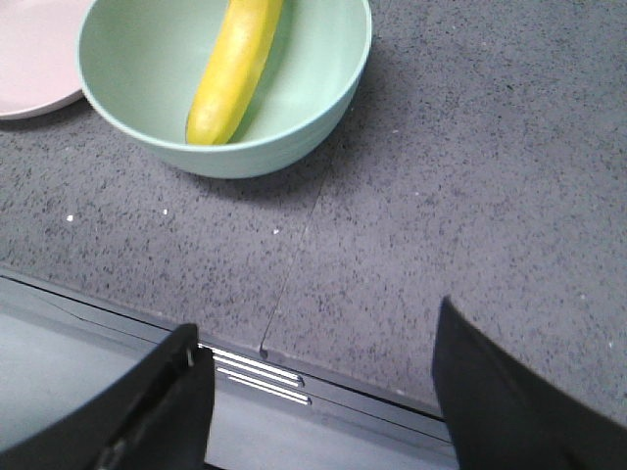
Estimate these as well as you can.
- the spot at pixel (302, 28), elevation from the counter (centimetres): 3.8
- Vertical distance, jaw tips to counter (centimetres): 21.1
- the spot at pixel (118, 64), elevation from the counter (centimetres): 6.8
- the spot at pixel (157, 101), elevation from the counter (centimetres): 3.6
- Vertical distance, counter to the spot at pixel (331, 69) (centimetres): 3.6
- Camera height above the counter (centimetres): 33.0
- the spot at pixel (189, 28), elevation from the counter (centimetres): 4.4
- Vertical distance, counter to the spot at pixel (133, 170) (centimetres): 0.0
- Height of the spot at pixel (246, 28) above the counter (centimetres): 7.1
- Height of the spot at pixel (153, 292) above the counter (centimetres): 0.0
